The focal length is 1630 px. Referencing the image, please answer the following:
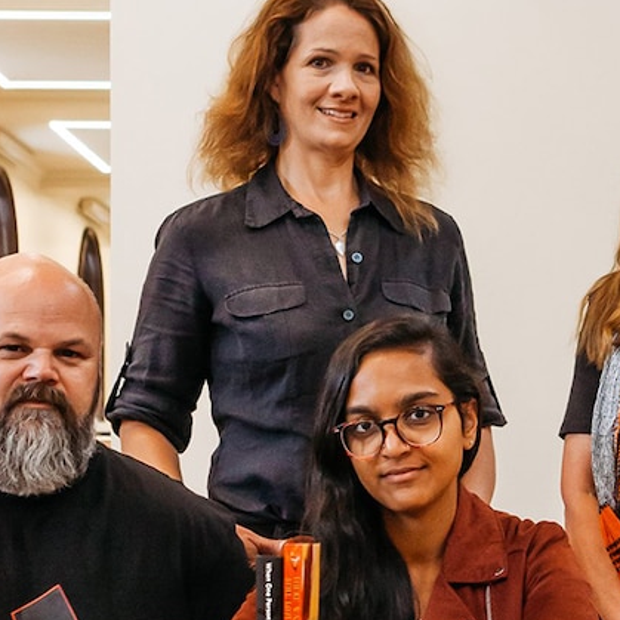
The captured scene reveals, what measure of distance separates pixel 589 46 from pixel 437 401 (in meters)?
1.77

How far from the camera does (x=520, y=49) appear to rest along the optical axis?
11.8 feet

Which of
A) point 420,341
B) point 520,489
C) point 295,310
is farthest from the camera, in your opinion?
point 520,489

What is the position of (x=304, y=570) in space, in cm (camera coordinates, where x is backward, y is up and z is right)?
(-149, -24, -1)

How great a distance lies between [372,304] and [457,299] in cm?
20

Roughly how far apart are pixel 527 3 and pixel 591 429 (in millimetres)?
1293

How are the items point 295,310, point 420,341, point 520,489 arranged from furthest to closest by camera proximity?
point 520,489
point 295,310
point 420,341

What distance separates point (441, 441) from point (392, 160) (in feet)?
2.76

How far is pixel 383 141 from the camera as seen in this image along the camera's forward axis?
108 inches

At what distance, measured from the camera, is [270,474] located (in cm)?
257

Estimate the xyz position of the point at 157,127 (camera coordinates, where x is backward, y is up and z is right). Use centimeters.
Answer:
(-361, 40, -33)

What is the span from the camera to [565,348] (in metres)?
3.57

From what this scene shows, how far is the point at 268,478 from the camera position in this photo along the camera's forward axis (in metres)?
2.57

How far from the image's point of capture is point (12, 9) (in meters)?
8.42

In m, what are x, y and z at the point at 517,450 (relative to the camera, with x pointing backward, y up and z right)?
(-3.55, -0.31, 0.46)

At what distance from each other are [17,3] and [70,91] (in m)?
2.20

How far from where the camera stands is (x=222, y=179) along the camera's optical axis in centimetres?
282

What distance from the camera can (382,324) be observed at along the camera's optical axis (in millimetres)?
2095

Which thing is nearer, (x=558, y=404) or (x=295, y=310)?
(x=295, y=310)

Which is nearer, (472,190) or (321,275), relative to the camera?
(321,275)

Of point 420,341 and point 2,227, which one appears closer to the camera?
point 420,341

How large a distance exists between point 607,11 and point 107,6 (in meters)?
4.78

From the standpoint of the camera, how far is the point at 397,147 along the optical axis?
2.74 m
